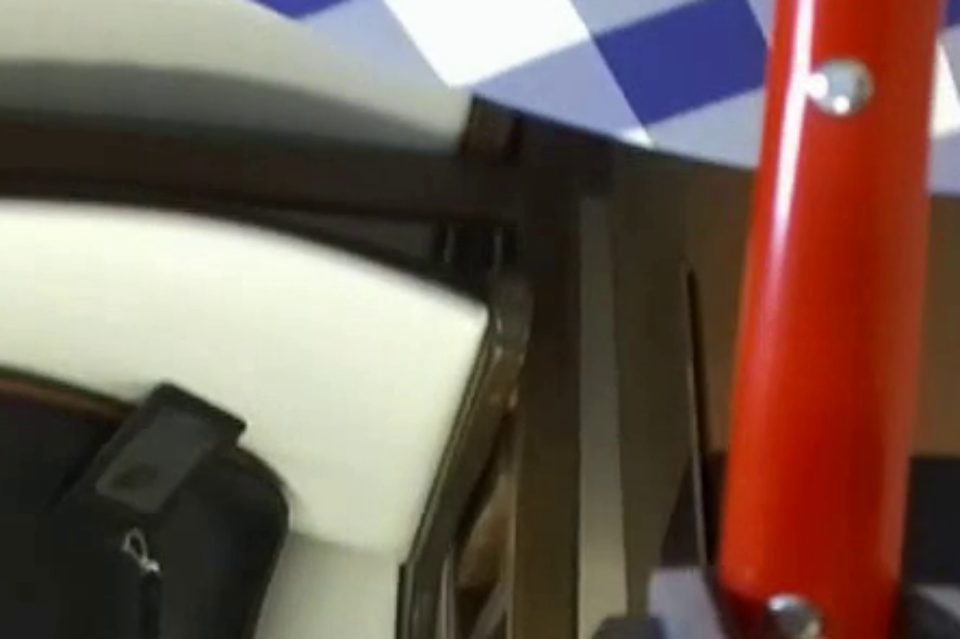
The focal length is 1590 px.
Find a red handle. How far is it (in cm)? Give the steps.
Position in the image: (833, 293)
Edges: (746, 286), (923, 302)
Size in the image = √((923 − 746)² + (302 − 286)²) = 178 px
Actual size ≈ 1.7 cm
Depth = focal length × actual size ÷ size in the image = 1590 × 1.7 ÷ 178 = 15.2 cm
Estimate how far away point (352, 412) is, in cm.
99.5
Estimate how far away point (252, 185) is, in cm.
95.2
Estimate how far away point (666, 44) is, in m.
0.452
